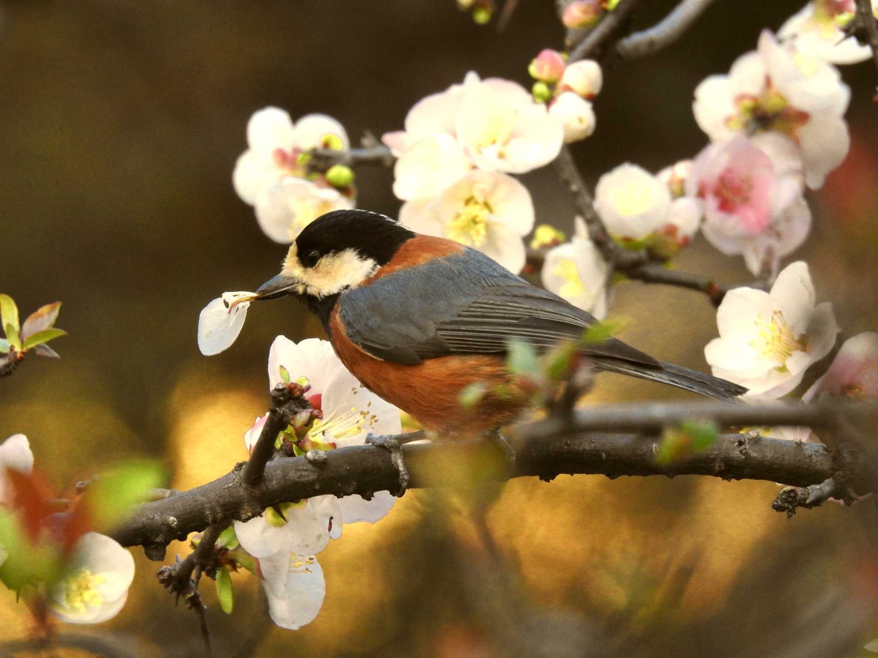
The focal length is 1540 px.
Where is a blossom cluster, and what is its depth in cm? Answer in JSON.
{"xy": [316, 512], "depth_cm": 34.4}
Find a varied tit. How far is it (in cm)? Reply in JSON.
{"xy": [440, 322], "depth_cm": 42.1}
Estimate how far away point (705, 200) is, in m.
0.41
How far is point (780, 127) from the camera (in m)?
0.41
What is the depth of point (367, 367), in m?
0.42
